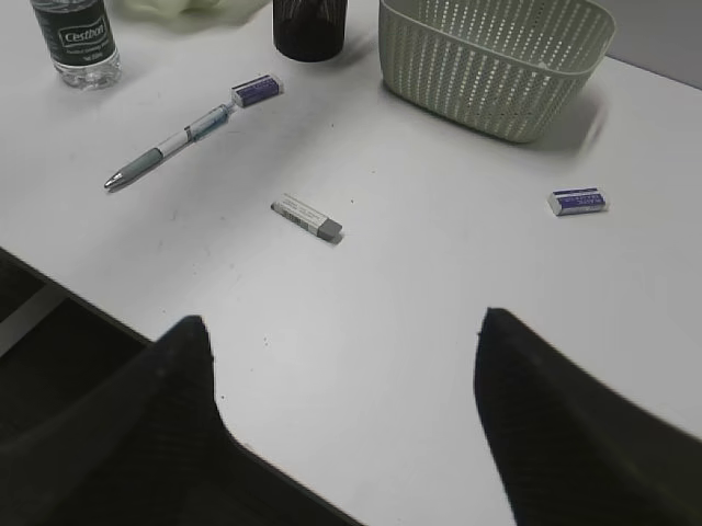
In an unaltered print of this photo, which half, right or left, should you tell a friend to check for the basket @ (496,66)?
Answer: Right.
For the blue-and-white eraser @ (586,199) to be kept by the crop, which half of the frame should be trimmed off, right or left?
Answer: Left.
If the hand sits mid-frame, which side of it, left or right, has less room to spare because of the blue-and-white eraser?
Answer: Right.
Which side border of the image, left or right, has more space between it and the basket @ (496,66)?
Answer: Left.
